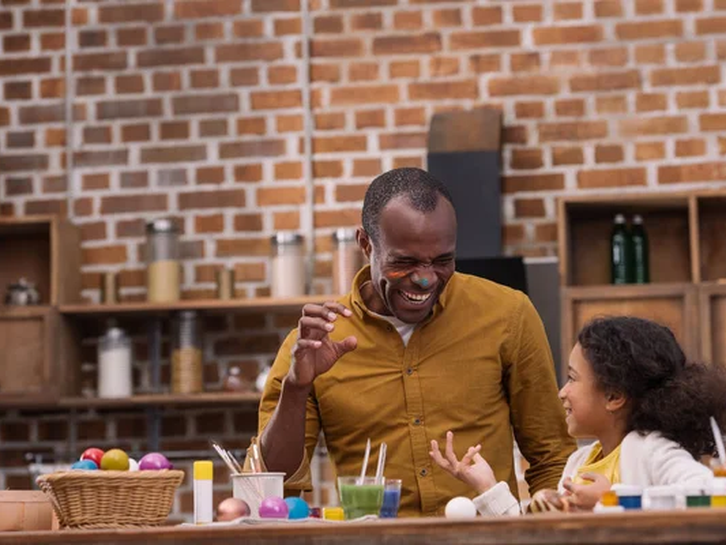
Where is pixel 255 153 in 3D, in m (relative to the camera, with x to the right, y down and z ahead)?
(-0.37, -0.41, 6.86)

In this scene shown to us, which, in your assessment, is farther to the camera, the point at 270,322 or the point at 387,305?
the point at 270,322

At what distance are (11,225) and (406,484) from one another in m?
3.09

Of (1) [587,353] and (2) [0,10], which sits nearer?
(1) [587,353]

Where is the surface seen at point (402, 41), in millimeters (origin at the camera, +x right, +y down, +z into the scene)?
(135, -791, 6781)

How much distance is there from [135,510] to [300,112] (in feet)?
12.5

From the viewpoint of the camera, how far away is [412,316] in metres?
3.75

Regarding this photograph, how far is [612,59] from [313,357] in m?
3.37

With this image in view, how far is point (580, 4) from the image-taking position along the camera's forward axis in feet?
21.9

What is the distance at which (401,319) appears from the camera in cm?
381

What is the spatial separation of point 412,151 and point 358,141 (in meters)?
0.19

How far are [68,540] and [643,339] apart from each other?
140cm

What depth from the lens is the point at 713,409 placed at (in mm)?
3479

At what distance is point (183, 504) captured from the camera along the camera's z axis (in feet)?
22.0

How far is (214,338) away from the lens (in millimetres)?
6794

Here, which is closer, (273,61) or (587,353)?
(587,353)

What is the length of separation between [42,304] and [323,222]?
1000 mm

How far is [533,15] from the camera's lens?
6703mm

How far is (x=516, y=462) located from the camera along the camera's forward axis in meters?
6.03

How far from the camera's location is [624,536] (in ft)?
8.32

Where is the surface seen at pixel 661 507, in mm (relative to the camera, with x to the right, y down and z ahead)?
(405, 319, 2687)
